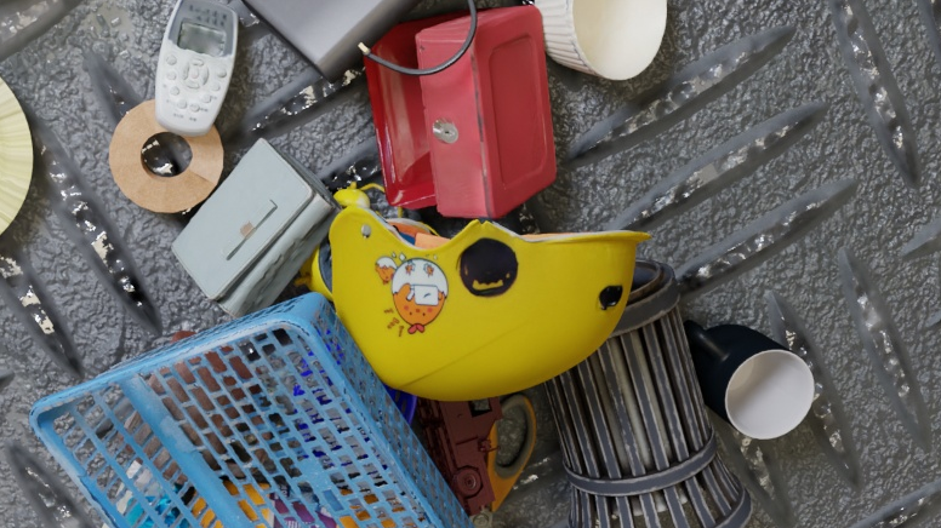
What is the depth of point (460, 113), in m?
0.841
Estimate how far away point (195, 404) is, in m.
0.907
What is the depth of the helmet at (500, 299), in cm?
84.3
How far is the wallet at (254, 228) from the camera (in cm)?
92.1
